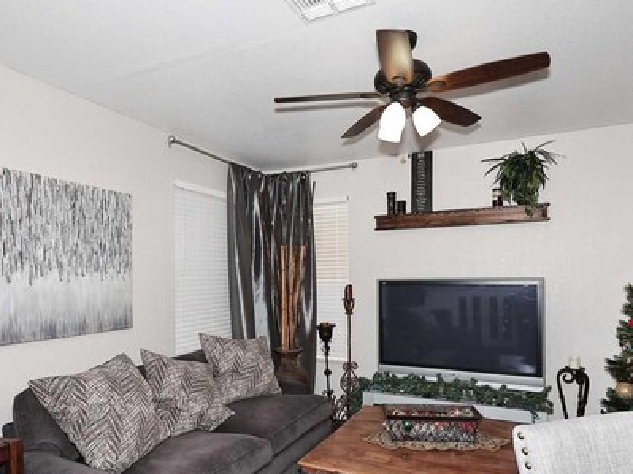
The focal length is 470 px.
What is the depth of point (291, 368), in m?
4.293
